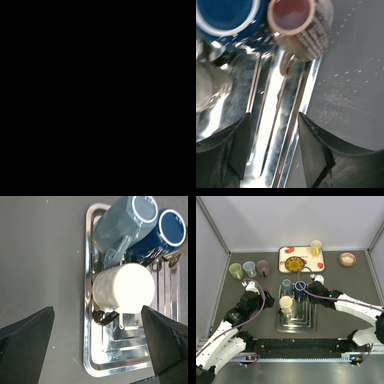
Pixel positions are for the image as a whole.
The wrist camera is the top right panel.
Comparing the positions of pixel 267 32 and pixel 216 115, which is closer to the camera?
pixel 267 32

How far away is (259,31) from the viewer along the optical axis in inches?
6.24

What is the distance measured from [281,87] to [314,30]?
111mm

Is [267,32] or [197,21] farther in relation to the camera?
[267,32]

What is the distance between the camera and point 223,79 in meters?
0.238

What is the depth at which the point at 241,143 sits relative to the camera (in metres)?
0.100

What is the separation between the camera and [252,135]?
24.9cm

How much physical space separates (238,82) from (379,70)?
21.0cm

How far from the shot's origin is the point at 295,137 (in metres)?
0.241

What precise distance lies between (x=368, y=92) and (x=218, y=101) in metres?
0.233

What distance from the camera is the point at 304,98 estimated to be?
230mm

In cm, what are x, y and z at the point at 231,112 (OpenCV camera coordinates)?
(-9.6, 3.1, 24.5)

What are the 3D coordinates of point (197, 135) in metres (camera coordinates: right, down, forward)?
(-0.162, 0.073, 0.255)

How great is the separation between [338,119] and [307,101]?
0.056 meters

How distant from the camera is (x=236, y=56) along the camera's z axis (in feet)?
0.760

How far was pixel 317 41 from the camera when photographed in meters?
0.161

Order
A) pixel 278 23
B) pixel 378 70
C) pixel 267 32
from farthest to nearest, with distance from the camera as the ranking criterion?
pixel 378 70
pixel 267 32
pixel 278 23

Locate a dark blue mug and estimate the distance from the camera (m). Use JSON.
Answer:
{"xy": [223, 12], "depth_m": 0.143}
